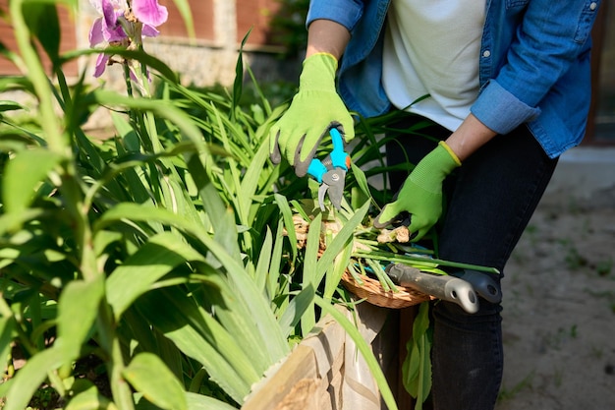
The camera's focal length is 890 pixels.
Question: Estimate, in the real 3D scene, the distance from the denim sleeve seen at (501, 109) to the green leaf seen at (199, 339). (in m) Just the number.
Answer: 0.6

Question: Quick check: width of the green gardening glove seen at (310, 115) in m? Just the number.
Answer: 0.1

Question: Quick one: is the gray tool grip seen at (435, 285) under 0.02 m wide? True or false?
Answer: false

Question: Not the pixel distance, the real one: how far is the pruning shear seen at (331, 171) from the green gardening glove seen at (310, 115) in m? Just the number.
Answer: 0.1

